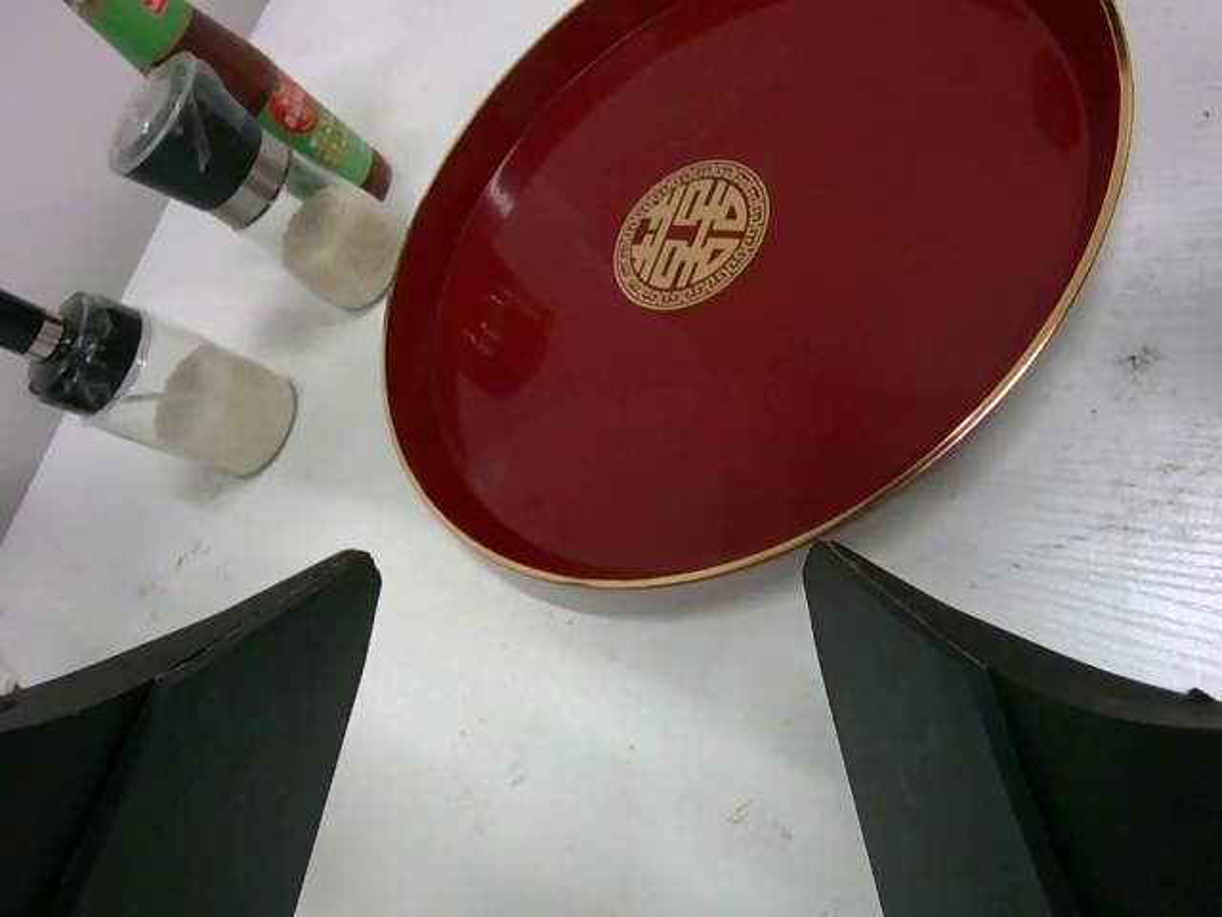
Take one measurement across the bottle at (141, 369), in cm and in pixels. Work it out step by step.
True size: about 6.2 cm
Opposite edges: (116, 435), (161, 319)
Size in pixels = sqrt((161 - 116)^2 + (435 - 319)^2) = 124 px
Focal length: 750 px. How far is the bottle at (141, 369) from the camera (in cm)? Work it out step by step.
Distance = focal length * true size / size in pixels = 750 * 6.2 / 124 = 37.5 cm
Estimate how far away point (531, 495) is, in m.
0.302
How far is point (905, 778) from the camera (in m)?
0.098
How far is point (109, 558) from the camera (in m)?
0.488
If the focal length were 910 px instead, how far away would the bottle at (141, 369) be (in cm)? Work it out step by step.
Distance = focal length * true size / size in pixels = 910 * 6.2 / 124 = 45.5 cm
